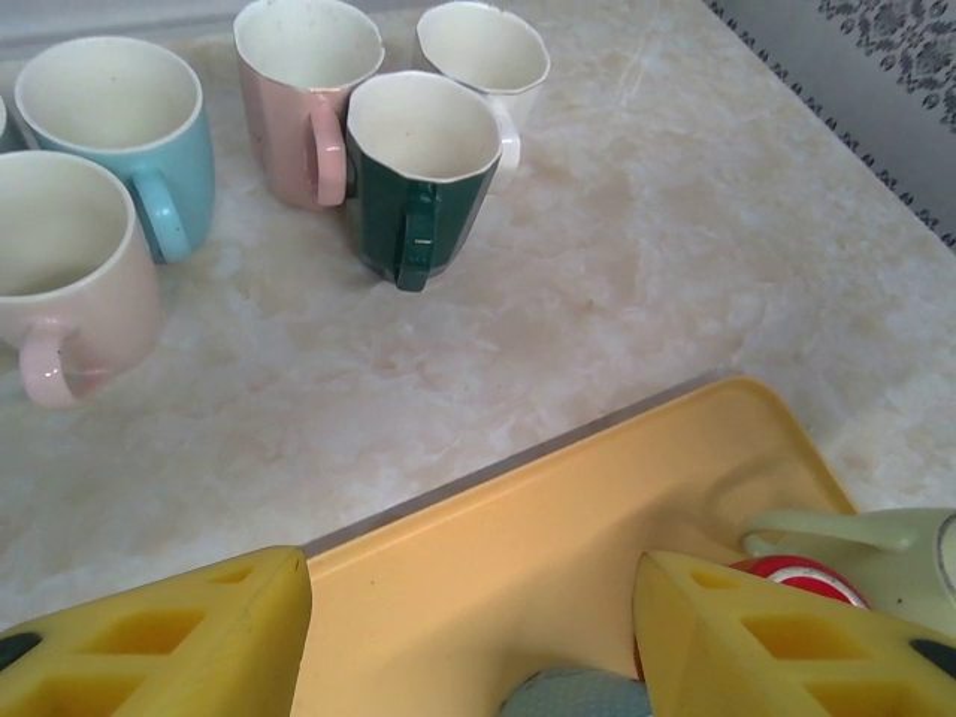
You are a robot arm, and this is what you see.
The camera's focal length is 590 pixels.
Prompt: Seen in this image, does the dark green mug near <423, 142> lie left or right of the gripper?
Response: Left

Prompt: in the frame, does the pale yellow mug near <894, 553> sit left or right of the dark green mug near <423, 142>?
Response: Right

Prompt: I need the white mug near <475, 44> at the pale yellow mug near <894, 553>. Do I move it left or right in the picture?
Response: Right

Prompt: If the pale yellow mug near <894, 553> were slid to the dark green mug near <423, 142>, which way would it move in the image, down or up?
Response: Up

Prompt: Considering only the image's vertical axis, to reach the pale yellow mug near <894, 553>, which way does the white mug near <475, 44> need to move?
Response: Down

